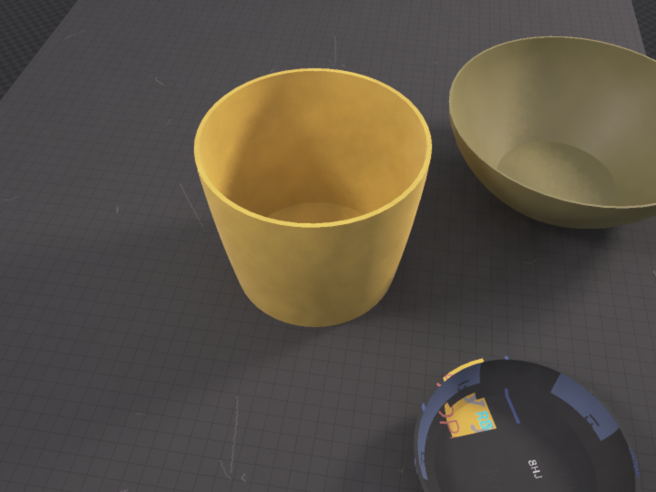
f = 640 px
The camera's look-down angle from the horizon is 50°.
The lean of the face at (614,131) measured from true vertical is 44°.
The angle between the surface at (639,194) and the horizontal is 46°.
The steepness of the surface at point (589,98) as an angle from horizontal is 52°.
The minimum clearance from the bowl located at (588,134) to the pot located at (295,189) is 1.6 in.
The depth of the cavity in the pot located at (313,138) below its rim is 3.9 in.
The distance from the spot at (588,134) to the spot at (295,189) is 8.8 in.
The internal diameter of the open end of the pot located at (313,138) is 4.7 in.
